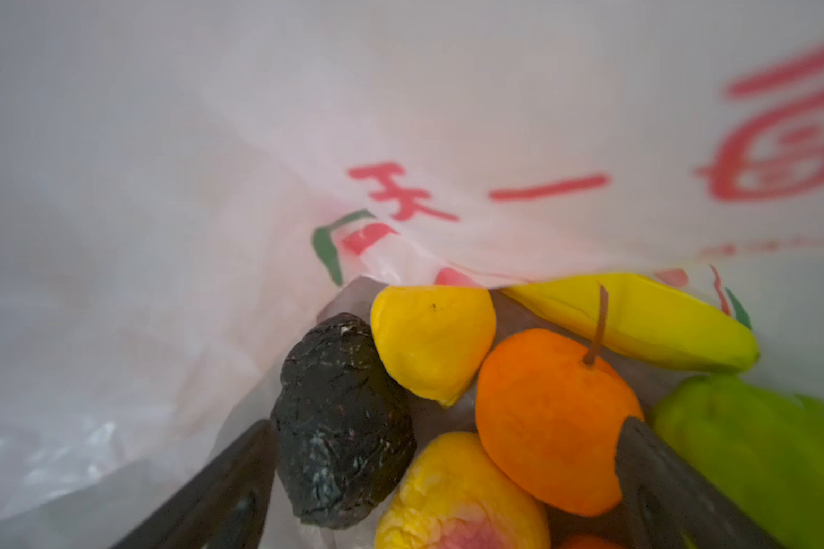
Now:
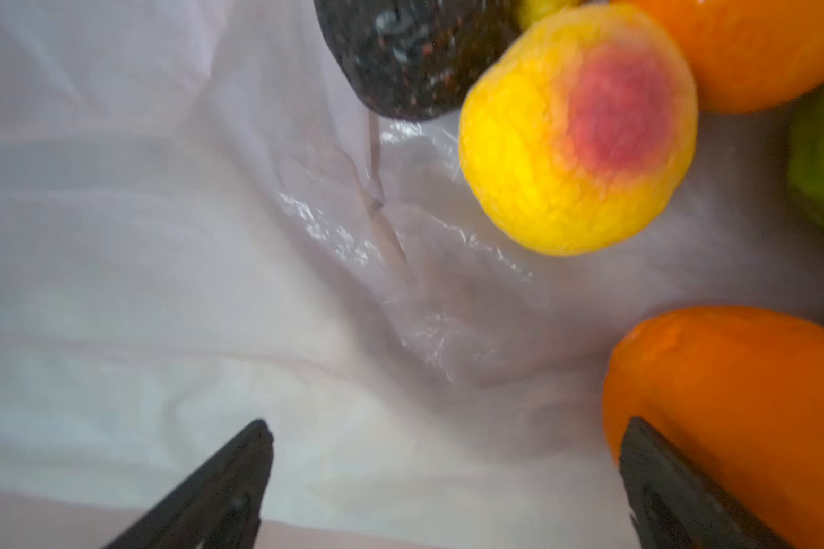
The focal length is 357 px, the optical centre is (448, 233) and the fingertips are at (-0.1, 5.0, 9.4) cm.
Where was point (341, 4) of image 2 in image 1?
[294, 460]
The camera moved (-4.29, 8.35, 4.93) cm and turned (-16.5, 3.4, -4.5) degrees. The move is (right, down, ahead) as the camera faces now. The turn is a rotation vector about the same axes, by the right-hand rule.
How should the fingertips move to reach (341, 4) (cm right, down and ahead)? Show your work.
Same point in image 1: (294, 460)
Lens distortion: small, but non-square pixels can throw off triangulation
Estimated depth ≈ 9.4 cm
Right of the camera ≈ -2.8 cm
Down from the camera ≈ -5.7 cm
Offset = (right, down, depth) - fingertips = (-2.8, -5.7, 9.4) - (-0.1, 5.0, 9.4) = (-2.7, -10.7, 0.0) cm
Between the fingers? no
